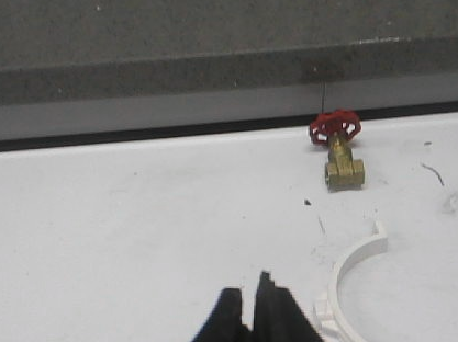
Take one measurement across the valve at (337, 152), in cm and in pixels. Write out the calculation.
Real size ≈ 7.2 cm
Edges: (333, 112), (341, 187)
Size in the image = √((341 − 333)² + (187 − 112)²) = 75 px
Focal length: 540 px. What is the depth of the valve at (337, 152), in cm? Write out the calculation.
Distance from the camera = focal length × real size / size in the image = 540 × 7.2 / 75 = 51.8 cm
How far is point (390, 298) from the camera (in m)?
0.418
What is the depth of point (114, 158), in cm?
54.8
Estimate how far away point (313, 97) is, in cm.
55.1
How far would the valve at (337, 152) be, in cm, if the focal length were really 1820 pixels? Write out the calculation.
Distance from the camera = focal length × real size / size in the image = 1820 × 7.2 / 75 = 174.7 cm
